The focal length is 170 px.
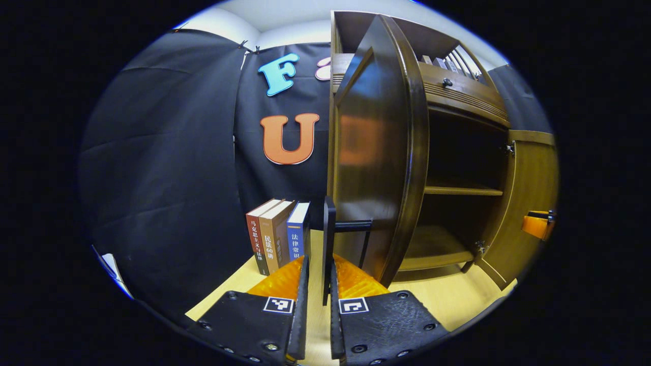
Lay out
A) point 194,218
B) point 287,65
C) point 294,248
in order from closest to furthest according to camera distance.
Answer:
1. point 294,248
2. point 194,218
3. point 287,65

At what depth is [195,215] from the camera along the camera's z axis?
0.525 metres

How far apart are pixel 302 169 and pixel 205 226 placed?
1.901 feet

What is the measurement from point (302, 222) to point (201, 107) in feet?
2.236

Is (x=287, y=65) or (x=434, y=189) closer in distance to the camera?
(x=434, y=189)

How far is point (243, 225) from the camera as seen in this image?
0.807m

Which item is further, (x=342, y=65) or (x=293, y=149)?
(x=293, y=149)

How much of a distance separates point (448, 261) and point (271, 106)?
1117 millimetres

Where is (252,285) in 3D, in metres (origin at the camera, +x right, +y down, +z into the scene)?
(-0.239, 0.378, 0.400)

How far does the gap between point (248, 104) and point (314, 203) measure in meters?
0.707

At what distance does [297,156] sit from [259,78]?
58.8 cm

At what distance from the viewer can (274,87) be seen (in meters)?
0.697

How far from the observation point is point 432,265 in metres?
0.398

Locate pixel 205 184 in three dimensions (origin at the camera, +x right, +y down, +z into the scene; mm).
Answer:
(-521, -4, 574)

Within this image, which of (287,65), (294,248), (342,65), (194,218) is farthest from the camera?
(287,65)

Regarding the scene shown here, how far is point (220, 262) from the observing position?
0.639 meters

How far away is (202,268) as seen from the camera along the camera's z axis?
52.3 centimetres

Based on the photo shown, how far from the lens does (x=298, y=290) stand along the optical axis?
0.079m

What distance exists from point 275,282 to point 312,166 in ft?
2.407

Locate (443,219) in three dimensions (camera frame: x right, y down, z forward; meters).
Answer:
(0.654, 0.215, 0.708)

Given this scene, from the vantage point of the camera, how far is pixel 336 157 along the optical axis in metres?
0.336

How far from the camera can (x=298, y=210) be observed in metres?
0.468

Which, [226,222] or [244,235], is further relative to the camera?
[244,235]
